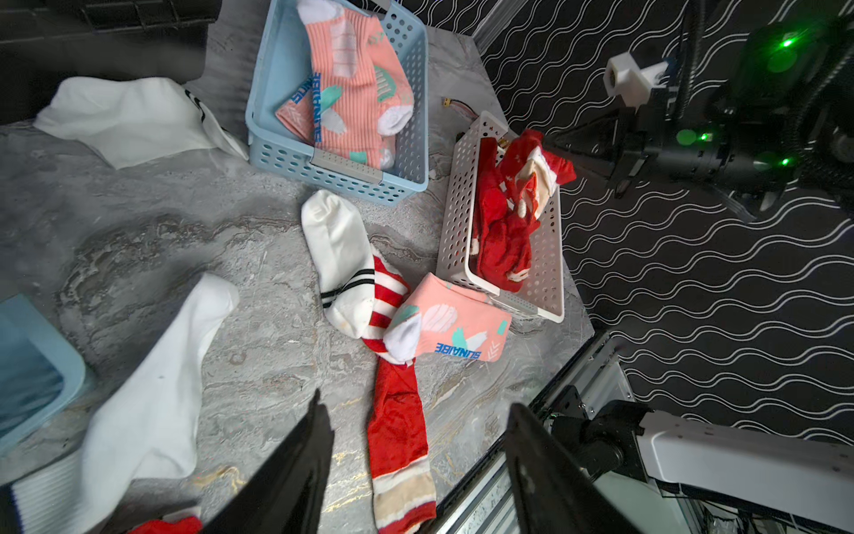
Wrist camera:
Q: If the end effector travels 5 inches straight along where it's pointed, does it stop short of the blue basket near (280, 154)?
A: No
B: Yes
A: B
Q: Tool tip moves 8 inches along its heading. Still short of the white basket near (549, 306) afterwards?
A: No
B: Yes
A: B
Q: Looking down the gripper's axis, how far ahead of the tips is the pink sock near (336, 26)?
A: 8.9 inches
B: 5.3 inches
C: 15.0 inches
D: 3.2 inches
A: C
Q: Please give the horizontal and the vertical move that line up the jaws with the pink sock near (336, 26).
A: 4.0 inches left, 6.1 inches down
B: 4.0 inches right, 6.1 inches up
C: 4.0 inches right, 6.1 inches down
D: 4.0 inches left, 6.1 inches up
A: D
